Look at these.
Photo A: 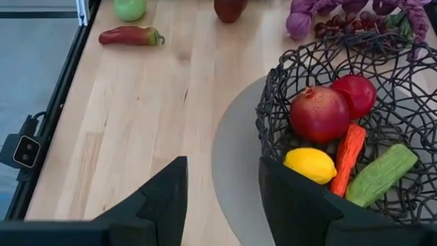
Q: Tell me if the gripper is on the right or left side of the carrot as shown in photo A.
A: left
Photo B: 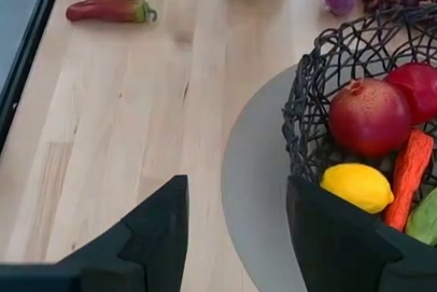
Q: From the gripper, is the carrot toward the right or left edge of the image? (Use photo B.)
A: right
